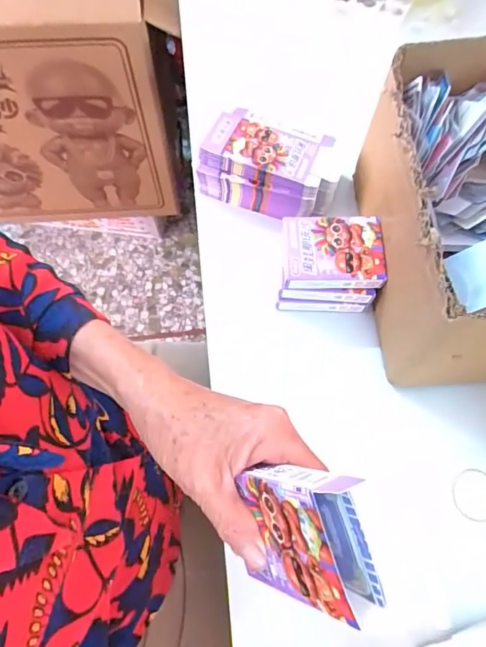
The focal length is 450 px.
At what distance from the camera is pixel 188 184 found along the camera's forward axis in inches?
50.30

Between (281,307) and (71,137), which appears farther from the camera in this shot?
(71,137)

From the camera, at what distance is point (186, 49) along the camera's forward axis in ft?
2.382

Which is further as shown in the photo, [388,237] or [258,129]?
[258,129]

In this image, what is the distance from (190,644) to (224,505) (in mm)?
302

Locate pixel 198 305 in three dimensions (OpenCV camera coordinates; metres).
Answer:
(-0.116, -0.046, 1.176)

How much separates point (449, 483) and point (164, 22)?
0.714 meters

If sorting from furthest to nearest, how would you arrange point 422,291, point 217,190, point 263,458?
point 217,190 > point 422,291 > point 263,458

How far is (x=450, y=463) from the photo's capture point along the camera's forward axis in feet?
1.352

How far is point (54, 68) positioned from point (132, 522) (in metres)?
0.696

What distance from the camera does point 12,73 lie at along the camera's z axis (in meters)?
0.723

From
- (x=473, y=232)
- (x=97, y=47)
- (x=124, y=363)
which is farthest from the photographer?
(x=97, y=47)

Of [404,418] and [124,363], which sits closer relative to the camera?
[124,363]

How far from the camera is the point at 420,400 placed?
0.433m

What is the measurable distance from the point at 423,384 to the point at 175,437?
0.272 metres

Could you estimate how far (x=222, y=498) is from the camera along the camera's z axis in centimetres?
23.9

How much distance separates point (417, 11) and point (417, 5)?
0.47 inches

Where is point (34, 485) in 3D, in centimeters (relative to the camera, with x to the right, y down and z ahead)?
(-11.3, 8.8, 24.7)

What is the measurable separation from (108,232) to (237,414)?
108.6cm

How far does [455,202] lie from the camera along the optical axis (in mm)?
393

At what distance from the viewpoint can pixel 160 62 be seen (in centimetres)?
110.1

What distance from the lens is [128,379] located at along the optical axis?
266 mm

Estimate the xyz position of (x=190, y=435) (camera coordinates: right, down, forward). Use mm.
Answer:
(-28, 60, 243)
